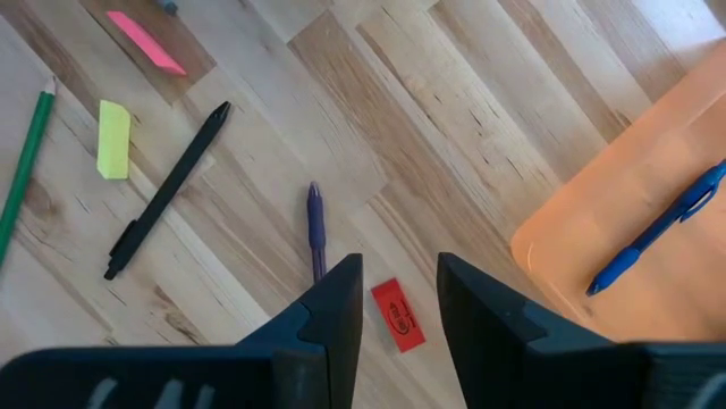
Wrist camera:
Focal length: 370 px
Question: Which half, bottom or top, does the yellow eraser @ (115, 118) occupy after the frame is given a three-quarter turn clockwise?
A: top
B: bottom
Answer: B

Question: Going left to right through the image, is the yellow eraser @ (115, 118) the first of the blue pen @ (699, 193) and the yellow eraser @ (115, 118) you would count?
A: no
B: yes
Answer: B

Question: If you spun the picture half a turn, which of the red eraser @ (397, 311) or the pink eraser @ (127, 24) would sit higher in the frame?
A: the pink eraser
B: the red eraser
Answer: B

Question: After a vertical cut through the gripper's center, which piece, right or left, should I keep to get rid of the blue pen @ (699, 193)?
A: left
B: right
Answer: A

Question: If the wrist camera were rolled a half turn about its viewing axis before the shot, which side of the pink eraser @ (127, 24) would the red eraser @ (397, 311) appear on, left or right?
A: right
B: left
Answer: B

